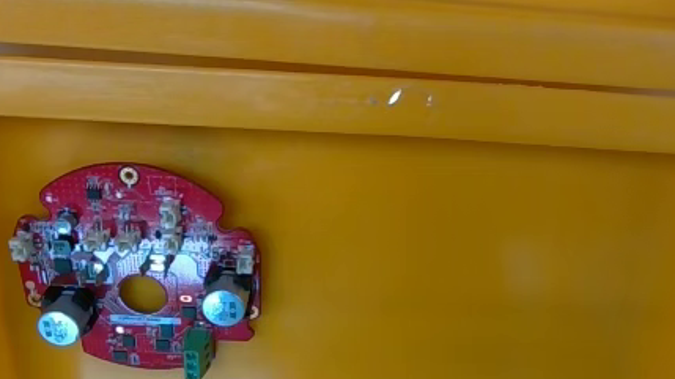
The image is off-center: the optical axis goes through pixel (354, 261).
<question>What would the coordinates of the silver capacitor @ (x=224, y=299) be in the camera's reference frame (x right, y down, z forward), in meters?</question>
<answer>-0.047, 0.014, 0.222</answer>
